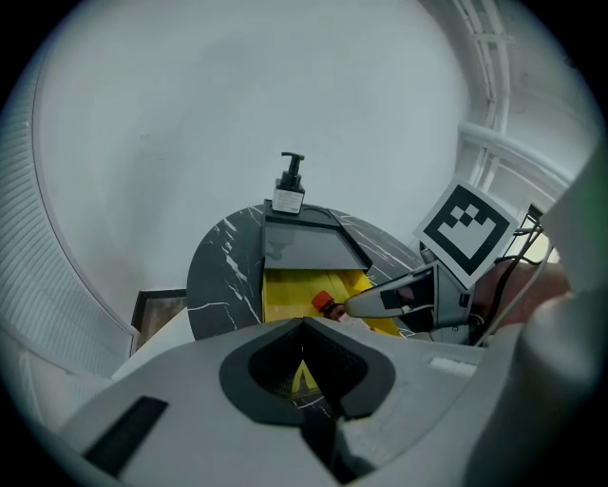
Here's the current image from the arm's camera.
The spot at (324, 220) sits 14.9 inches from the camera.
The z-distance from the camera to the spot at (237, 224) is 15.5 inches.
In this image, the depth of the spot at (351, 286) is roughly 11.5 inches.
Depth comparison of the spot at (197, 211) and the spot at (344, 310): the farther is the spot at (197, 211).
The z-distance from the camera to the spot at (273, 264) is 8.5 inches.
The distance between the lens and the spot at (360, 132) is 25.3 inches.
